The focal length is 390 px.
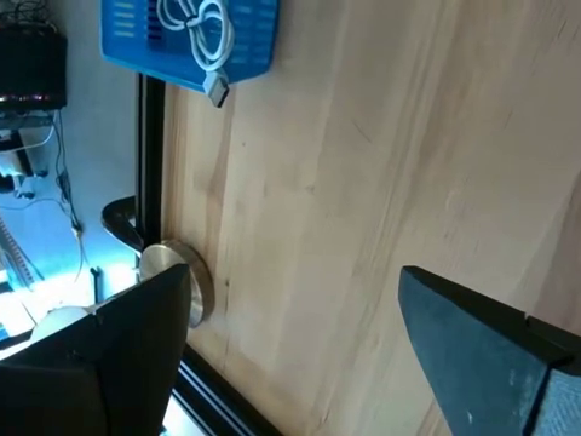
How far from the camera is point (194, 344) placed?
43.5cm

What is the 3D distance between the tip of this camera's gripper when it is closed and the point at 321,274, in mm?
186

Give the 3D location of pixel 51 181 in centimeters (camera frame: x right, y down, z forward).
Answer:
(-195.1, -30.3, 304.2)

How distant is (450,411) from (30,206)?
4.23 m

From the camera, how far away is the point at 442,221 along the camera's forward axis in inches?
8.99

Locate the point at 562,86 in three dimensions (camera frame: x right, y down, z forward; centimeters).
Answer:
(12.0, -5.8, 18.2)

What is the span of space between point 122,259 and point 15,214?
217.1 cm

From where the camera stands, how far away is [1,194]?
3.51m

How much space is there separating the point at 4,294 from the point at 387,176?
518.2 centimetres

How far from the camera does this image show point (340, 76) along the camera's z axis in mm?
249

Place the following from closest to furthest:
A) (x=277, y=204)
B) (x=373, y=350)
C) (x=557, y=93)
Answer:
(x=557, y=93)
(x=373, y=350)
(x=277, y=204)

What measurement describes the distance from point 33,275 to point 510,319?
4711 millimetres

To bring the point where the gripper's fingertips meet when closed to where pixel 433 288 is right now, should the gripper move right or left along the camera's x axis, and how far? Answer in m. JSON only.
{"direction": "right", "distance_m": 0.030}

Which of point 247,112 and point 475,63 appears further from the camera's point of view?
point 247,112

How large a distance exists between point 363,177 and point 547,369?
199mm

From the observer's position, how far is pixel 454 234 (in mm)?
225

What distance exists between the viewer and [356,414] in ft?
0.99

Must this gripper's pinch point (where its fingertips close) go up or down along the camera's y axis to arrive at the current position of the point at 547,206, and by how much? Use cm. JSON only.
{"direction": "up", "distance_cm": 2.5}

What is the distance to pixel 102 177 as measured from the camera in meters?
2.44

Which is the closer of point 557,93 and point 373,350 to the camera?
point 557,93

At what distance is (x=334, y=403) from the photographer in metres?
0.31

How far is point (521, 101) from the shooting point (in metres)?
0.19

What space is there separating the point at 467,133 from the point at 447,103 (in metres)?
0.02

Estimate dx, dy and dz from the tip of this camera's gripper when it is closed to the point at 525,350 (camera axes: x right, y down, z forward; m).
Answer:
(0.036, 0.001, -0.045)

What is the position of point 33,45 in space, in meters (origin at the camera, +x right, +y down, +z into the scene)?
(-1.577, -1.059, 2.274)

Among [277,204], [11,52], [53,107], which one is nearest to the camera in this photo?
[277,204]

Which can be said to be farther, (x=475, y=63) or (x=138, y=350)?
(x=475, y=63)
